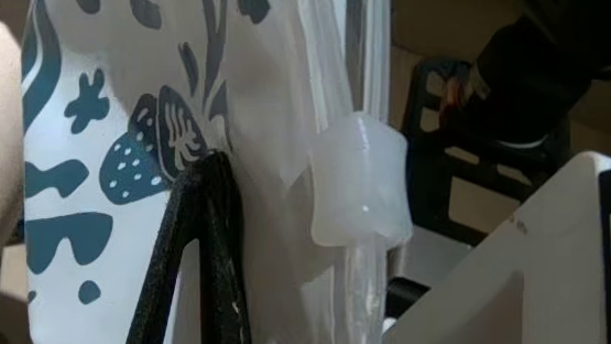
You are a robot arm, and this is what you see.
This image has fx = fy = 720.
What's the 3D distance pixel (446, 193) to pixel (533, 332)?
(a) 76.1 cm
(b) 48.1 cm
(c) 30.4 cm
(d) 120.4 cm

c

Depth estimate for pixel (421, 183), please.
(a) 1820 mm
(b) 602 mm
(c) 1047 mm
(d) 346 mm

b

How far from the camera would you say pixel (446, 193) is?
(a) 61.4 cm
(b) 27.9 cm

a

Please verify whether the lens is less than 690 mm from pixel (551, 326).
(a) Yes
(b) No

a

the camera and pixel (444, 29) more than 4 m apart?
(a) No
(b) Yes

a

